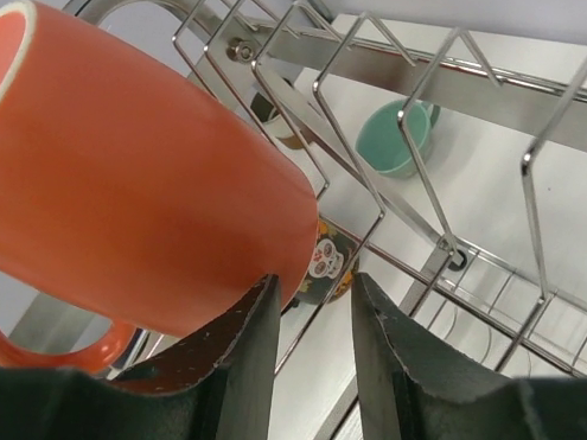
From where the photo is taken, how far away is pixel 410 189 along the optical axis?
547 mm

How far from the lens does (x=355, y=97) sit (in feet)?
2.156

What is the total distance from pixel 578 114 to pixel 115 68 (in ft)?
0.366

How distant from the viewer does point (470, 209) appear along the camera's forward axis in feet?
1.617

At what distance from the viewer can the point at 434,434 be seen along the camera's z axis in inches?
1.97

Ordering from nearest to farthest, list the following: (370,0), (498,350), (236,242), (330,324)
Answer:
(236,242)
(498,350)
(330,324)
(370,0)

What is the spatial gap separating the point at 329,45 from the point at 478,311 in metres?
0.363

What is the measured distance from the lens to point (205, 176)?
0.127m

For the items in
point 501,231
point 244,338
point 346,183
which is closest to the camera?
point 244,338

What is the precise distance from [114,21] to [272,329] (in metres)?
0.610

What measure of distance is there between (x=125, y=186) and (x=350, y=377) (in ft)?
1.441

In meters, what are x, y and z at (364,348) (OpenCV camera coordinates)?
(0.017, 0.030, 0.108)

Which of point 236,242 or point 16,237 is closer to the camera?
point 16,237

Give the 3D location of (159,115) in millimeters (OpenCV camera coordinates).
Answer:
(-33, -26, 119)

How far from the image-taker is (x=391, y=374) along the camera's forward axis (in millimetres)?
73

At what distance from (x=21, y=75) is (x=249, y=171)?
6.0 cm

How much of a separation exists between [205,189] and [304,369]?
1.476 feet

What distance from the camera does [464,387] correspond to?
6.5 centimetres

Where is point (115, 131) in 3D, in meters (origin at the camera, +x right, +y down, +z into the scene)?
(-0.041, -0.021, 0.111)

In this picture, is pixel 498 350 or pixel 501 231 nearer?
pixel 498 350

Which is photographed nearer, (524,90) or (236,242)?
(524,90)

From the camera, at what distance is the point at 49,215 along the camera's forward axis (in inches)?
4.21

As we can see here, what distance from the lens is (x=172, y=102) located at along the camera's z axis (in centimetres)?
12.3
